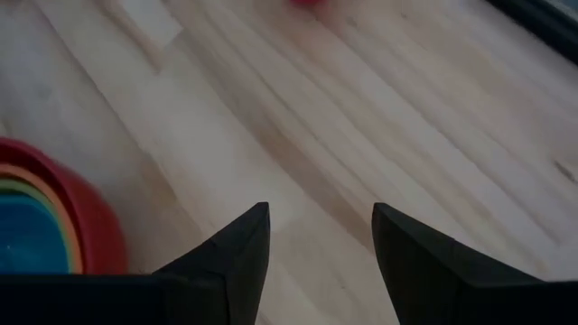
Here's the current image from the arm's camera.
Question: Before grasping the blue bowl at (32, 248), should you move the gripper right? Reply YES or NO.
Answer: NO

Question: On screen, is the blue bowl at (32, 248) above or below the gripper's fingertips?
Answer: In the image, the blue bowl at (32, 248) is below the gripper's fingertips.

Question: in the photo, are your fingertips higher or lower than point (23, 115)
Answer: The fingertips are lower in the photo.

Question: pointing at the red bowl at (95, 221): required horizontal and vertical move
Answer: You'd go 17.3 centimeters left and 7.4 centimeters down.

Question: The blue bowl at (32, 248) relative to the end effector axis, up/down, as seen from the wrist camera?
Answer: About 14.0 centimeters down.

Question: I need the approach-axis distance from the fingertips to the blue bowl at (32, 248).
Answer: About 16.5 centimeters along the axis.

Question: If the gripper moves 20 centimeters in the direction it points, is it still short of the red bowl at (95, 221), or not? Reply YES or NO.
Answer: NO

